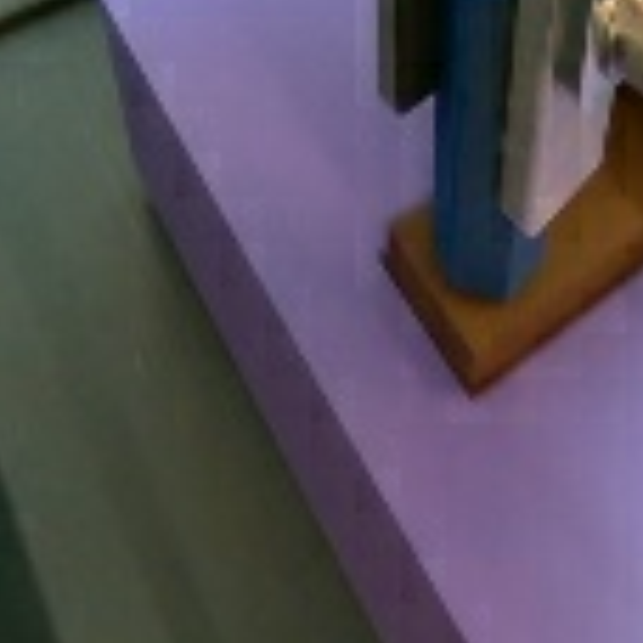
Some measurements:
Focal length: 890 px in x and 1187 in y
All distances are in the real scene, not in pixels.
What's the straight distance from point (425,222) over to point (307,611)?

around 7.6 centimeters

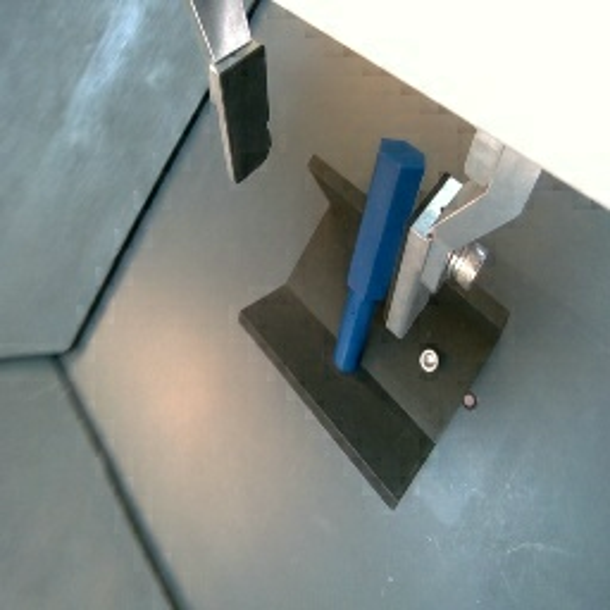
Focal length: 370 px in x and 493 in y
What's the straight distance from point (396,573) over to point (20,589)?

around 24.0 centimeters

